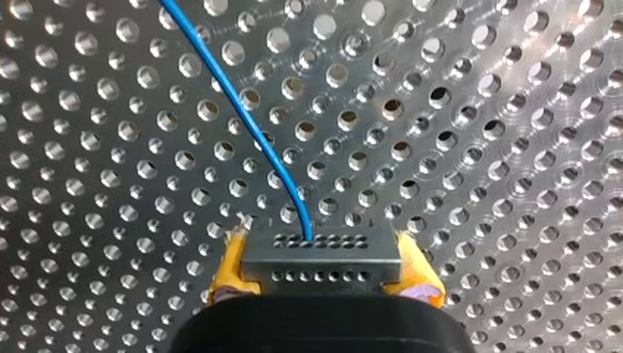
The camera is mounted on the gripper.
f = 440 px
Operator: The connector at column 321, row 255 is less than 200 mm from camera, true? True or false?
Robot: True.
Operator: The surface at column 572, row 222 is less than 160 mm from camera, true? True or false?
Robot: False.
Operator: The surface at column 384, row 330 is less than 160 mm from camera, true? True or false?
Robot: True.
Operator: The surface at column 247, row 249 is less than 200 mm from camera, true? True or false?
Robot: True.
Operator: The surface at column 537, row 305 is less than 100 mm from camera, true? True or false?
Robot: False.
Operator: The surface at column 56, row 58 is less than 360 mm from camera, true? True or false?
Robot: True.
